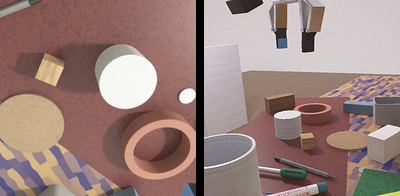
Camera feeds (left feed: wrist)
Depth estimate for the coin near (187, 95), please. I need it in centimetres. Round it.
30 cm.

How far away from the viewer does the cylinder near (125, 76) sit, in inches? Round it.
9 in.

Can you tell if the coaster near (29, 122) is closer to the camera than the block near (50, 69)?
No.

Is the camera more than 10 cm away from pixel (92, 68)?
Yes.

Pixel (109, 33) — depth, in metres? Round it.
0.25 m.

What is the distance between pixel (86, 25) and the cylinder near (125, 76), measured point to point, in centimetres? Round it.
7 cm.

